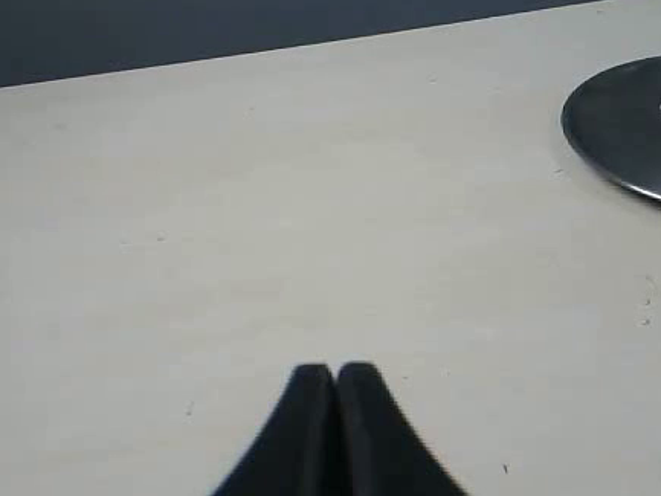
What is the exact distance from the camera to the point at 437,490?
0.081m

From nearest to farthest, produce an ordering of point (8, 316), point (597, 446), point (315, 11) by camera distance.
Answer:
1. point (597, 446)
2. point (8, 316)
3. point (315, 11)

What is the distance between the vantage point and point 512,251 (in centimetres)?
40.9

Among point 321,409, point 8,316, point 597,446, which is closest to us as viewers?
point 321,409

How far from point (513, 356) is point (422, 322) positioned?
0.154 feet

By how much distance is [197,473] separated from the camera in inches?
12.37

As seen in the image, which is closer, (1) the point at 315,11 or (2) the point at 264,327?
(2) the point at 264,327

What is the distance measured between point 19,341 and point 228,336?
109 mm

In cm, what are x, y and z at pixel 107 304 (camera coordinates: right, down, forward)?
(-12.0, 3.0, 40.5)

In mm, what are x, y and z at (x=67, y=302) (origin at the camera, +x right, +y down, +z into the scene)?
(-142, 30, 409)

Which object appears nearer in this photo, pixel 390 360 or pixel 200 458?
pixel 200 458

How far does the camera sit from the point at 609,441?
0.308m

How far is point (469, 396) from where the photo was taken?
33.2 cm

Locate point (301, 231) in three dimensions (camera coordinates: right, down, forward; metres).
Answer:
(-0.017, -0.010, 0.441)

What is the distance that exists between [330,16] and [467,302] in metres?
0.565

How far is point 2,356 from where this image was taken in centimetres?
38.2

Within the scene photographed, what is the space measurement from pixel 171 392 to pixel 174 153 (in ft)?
0.741

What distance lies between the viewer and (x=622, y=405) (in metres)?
0.322

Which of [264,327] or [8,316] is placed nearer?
[264,327]

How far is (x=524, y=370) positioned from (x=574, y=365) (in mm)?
22

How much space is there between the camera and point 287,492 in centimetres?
8.1

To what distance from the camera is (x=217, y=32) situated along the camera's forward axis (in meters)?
0.846

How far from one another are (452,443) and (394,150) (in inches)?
9.44
